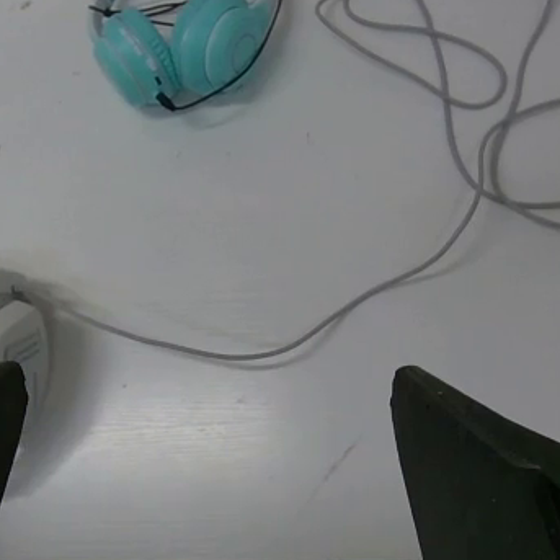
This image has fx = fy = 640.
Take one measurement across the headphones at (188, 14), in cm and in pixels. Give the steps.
Real size ≈ 17.9 cm
Endpoints: (88, 22), (280, 8)
Size in pixels = √((280 − 88)² + (22 − 8)²) = 193 px
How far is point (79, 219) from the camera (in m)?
0.58
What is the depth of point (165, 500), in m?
0.50
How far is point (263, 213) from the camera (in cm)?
54.1
